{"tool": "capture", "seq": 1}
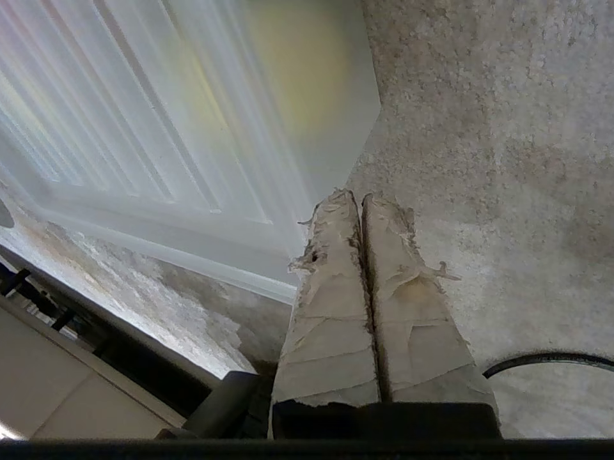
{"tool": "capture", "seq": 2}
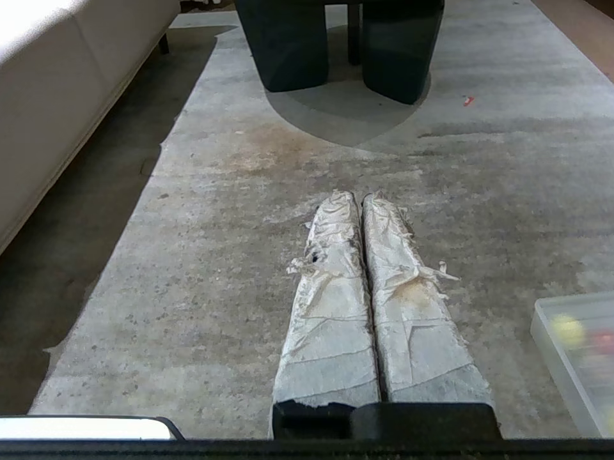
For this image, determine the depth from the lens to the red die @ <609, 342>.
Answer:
732mm
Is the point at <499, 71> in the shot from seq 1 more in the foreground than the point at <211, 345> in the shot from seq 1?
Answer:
yes
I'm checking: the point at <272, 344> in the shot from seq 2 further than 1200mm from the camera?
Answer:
no
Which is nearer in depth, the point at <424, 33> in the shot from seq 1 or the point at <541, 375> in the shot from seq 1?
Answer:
the point at <424, 33> in the shot from seq 1
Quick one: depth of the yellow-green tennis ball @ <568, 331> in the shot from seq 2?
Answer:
755mm
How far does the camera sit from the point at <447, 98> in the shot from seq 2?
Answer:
1382mm
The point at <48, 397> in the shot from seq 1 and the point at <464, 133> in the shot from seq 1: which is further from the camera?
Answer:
the point at <48, 397> in the shot from seq 1
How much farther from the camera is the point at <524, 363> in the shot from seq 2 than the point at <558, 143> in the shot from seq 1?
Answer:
568mm
